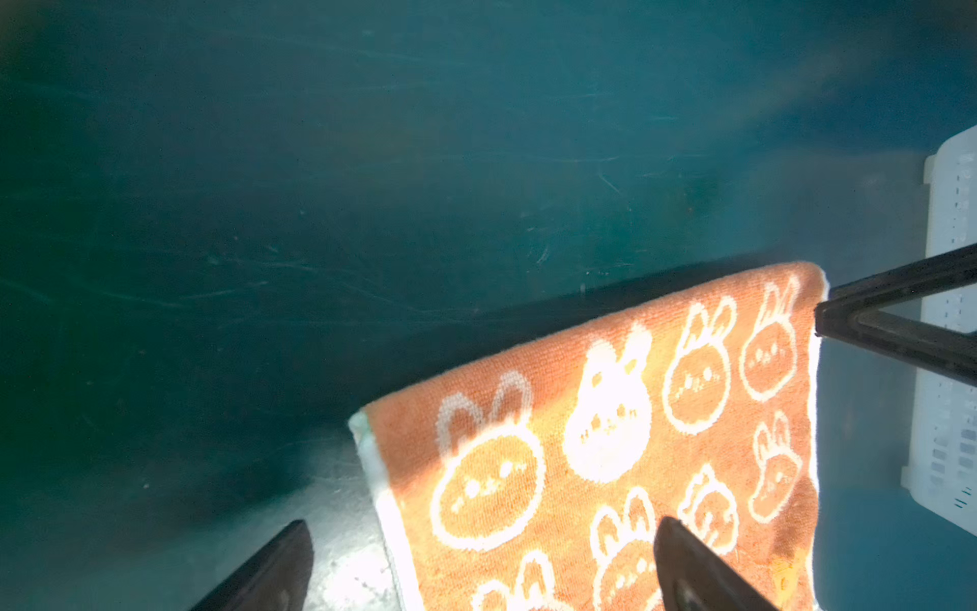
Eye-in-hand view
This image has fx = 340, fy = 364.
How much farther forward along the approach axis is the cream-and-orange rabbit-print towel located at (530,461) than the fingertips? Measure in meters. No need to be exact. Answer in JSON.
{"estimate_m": 0.04}
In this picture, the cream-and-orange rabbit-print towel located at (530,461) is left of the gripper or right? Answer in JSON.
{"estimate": "right"}
